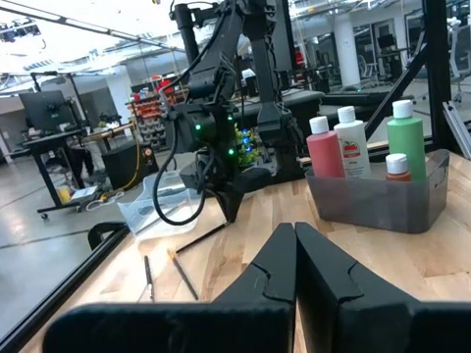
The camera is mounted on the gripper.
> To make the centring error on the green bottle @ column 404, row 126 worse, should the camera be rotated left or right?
Left
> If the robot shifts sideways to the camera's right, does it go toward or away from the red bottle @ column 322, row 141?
Toward
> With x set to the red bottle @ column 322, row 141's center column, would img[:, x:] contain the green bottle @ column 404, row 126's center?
Yes
